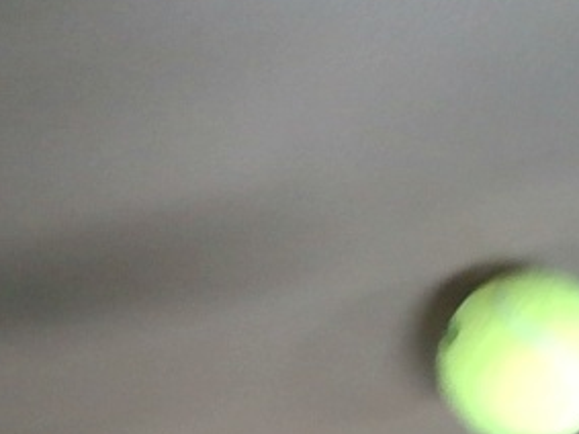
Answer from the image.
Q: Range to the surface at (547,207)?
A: The surface at (547,207) sits 13.0 inches from the camera.
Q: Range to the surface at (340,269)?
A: The surface at (340,269) sits 12.7 inches from the camera.
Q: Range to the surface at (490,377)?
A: The surface at (490,377) sits 11.7 inches from the camera.
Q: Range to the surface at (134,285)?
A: The surface at (134,285) sits 12.1 inches from the camera.
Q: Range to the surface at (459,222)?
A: The surface at (459,222) sits 12.8 inches from the camera.
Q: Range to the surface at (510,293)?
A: The surface at (510,293) sits 12.1 inches from the camera.
